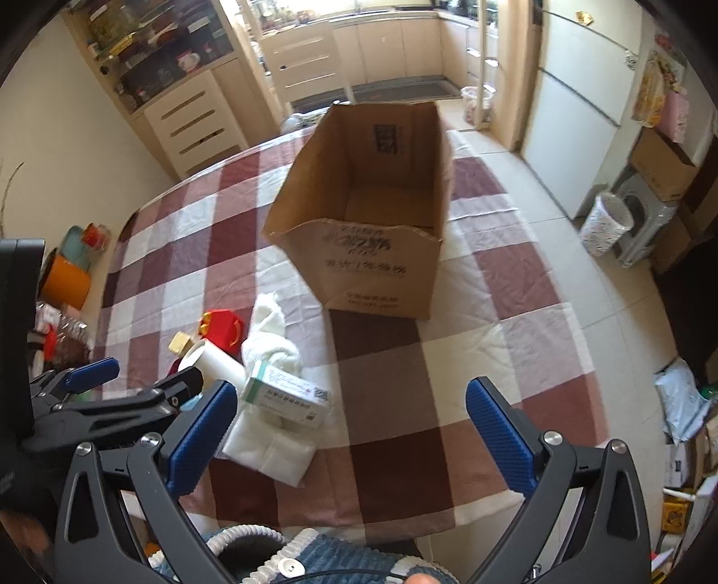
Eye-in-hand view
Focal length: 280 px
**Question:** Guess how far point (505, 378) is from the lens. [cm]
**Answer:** Maybe 28.5 cm.

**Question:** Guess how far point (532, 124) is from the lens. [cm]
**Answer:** Maybe 112.7 cm.

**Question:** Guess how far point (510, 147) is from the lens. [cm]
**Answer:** Maybe 136.3 cm.

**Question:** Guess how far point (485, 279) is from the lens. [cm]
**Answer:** Maybe 34.3 cm.

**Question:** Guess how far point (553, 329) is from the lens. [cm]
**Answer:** Maybe 29.0 cm.

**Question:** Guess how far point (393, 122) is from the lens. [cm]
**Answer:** Maybe 33.3 cm.

